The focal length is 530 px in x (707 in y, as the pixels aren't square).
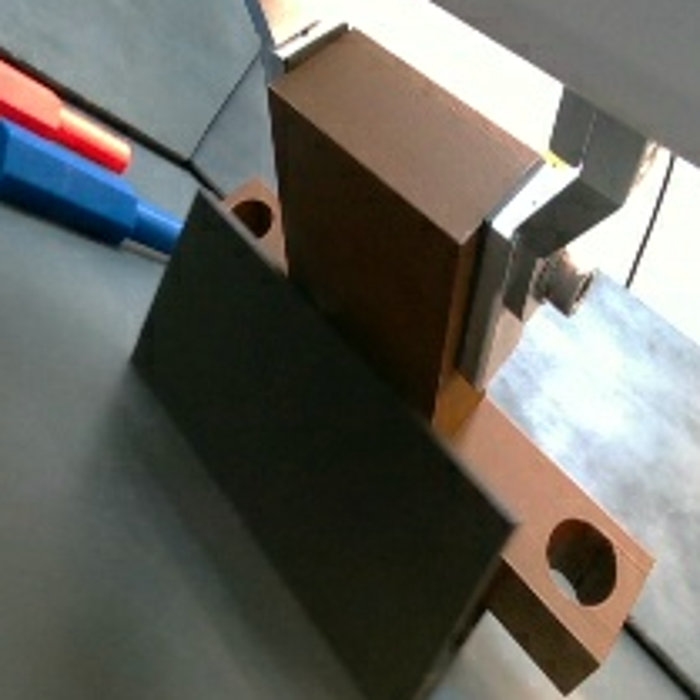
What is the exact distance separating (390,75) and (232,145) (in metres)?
0.410

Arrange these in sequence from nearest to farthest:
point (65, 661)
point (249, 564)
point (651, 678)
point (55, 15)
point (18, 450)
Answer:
point (65, 661)
point (18, 450)
point (249, 564)
point (651, 678)
point (55, 15)

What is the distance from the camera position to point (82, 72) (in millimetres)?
400

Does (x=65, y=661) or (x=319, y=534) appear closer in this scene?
(x=65, y=661)

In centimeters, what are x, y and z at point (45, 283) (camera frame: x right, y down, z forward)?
(-10.2, -1.7, 17.6)

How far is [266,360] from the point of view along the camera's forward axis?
0.481ft

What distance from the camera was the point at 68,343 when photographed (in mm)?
158

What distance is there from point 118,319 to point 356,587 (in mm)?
117

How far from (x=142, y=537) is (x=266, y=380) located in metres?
0.045

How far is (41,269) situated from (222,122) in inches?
15.03

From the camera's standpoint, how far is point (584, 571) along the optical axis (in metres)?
0.164

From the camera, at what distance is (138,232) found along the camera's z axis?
246mm

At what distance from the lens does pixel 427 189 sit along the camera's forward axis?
0.371ft

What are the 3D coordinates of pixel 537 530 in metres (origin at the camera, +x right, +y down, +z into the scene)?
(0.055, 0.040, 0.151)

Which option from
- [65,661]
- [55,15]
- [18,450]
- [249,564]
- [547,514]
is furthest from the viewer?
[55,15]

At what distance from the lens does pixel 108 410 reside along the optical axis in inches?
5.73

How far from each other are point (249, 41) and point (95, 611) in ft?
1.883

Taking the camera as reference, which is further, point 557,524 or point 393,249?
point 557,524

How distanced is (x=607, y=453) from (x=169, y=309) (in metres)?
0.302

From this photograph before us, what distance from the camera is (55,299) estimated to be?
0.172 meters

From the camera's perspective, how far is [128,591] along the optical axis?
4.12 inches

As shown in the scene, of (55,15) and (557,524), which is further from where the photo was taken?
(55,15)

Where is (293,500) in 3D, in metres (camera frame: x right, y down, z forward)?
(-0.015, 0.030, 0.139)
